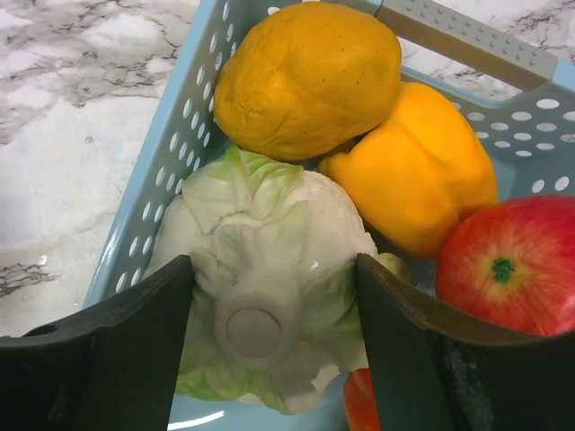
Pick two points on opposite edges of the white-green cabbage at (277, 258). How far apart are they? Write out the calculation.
True size ≈ 10.6 cm
Endpoints: (236, 399), (304, 169)
Size in pixels = √((304 − 236)² + (399 − 169)²) = 240 px
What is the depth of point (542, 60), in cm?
14.7
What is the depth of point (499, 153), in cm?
21.9
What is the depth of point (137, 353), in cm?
8.6
